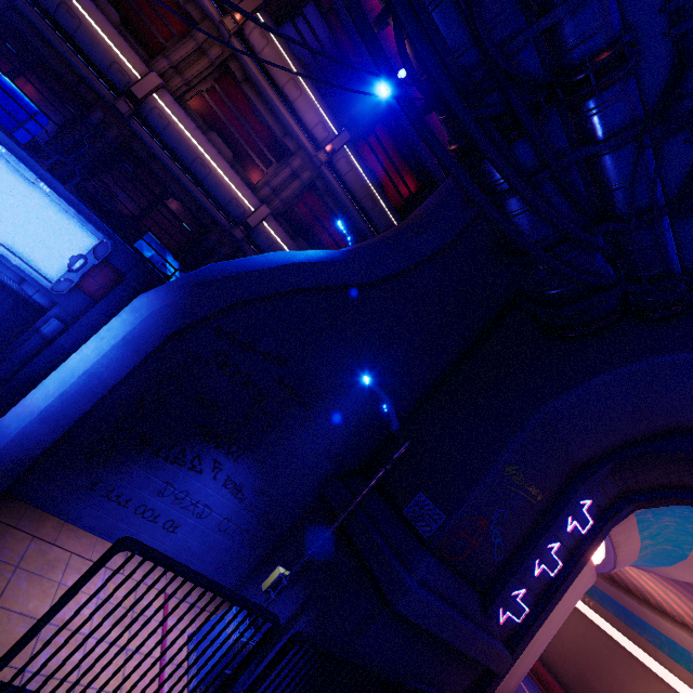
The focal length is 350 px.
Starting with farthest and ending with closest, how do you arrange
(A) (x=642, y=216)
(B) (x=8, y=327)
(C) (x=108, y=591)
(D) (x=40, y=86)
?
(D) (x=40, y=86), (B) (x=8, y=327), (C) (x=108, y=591), (A) (x=642, y=216)

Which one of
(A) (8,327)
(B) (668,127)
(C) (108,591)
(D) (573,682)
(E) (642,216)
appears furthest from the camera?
(D) (573,682)

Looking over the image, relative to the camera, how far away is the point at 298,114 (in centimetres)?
1365

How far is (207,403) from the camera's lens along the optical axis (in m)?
7.49

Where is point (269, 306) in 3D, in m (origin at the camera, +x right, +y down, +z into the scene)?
(-1.70, -0.87, 7.60)

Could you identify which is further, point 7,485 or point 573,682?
point 573,682

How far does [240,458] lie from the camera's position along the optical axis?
26.5ft

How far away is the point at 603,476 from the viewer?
27.7 feet

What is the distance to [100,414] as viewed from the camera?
670 cm

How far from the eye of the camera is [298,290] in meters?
7.80

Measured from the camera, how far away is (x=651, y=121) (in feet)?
16.0

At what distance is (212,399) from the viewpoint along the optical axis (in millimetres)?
7520

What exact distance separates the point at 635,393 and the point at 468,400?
3406 millimetres

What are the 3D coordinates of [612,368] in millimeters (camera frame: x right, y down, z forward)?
(5484, 458, 7148)

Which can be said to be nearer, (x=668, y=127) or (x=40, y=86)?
(x=668, y=127)

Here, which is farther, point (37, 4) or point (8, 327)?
point (37, 4)

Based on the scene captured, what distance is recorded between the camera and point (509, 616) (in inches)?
340

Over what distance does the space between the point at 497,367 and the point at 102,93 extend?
1480cm

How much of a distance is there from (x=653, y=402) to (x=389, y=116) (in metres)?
15.1

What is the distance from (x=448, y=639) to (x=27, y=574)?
7.42m

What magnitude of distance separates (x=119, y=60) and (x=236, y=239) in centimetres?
617

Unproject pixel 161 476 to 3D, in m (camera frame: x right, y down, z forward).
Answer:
(-3.95, 2.79, 7.42)

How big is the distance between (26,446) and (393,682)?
7.27 metres
